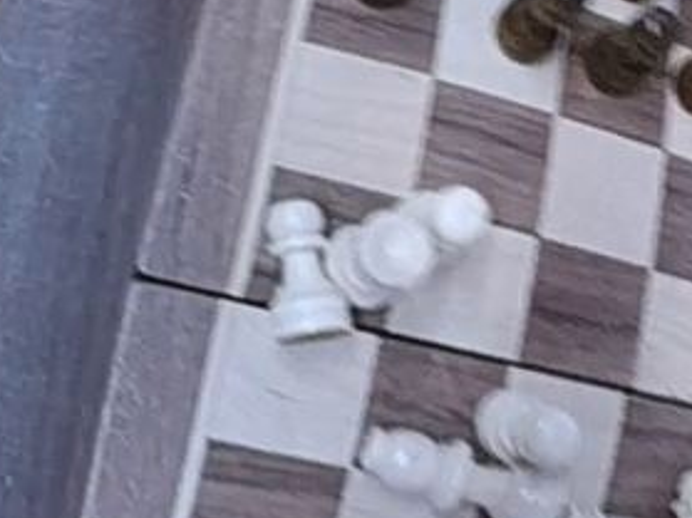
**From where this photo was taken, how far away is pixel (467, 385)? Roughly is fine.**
Roughly 18 cm

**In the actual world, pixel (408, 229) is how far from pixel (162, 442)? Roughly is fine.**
Roughly 7 cm

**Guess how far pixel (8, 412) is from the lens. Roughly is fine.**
Roughly 18 cm

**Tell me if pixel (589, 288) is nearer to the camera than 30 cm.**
Yes

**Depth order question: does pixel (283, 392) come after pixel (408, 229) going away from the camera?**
Yes

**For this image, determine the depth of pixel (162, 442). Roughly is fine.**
Roughly 17 cm

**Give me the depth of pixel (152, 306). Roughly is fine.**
Roughly 17 cm

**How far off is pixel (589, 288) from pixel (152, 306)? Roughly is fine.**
Roughly 10 cm

